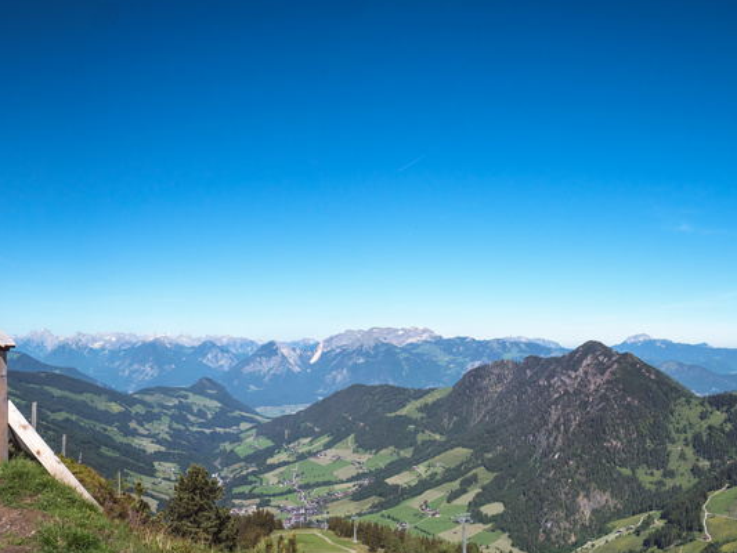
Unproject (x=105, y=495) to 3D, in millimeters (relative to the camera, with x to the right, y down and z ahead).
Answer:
(-4589, 4128, 14570)

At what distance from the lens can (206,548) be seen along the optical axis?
42.4 feet

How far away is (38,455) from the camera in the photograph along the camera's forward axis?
14.8 meters

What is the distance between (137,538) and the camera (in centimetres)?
1216

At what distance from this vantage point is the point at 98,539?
11.7 metres

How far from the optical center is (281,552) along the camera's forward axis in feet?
46.2

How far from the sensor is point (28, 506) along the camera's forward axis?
13161 millimetres

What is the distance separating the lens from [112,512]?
13592mm

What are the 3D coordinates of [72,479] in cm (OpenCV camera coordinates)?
(-493, 363, 1400)

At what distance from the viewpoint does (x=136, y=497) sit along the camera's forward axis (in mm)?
15296

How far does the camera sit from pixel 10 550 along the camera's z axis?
37.5ft
